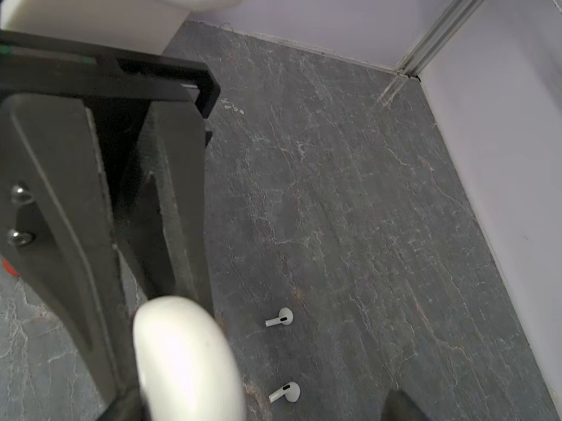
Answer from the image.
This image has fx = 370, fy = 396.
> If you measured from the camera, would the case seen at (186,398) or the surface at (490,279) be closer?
That's the case seen at (186,398).
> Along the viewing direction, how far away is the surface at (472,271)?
571 millimeters from the camera.
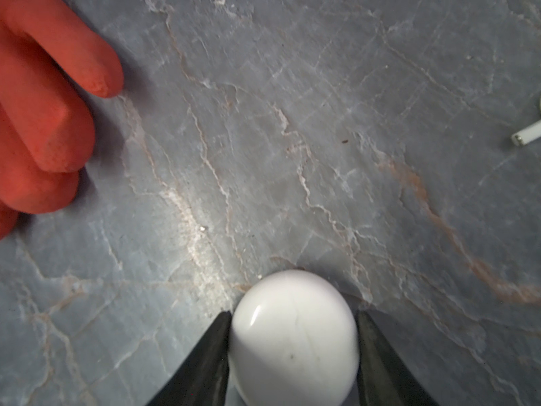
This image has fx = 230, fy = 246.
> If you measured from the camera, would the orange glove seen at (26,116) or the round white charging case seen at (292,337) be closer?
That's the round white charging case.
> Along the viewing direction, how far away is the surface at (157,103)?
120 millimeters from the camera.
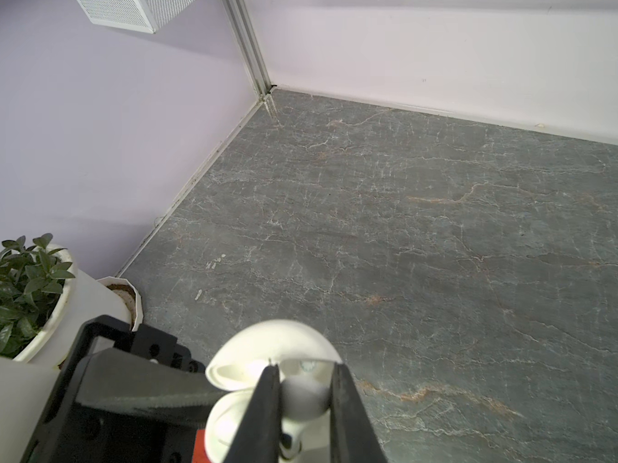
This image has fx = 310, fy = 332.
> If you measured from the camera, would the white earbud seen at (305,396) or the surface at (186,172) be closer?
That's the white earbud seen at (305,396).
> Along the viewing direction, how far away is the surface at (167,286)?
516 millimeters from the camera.
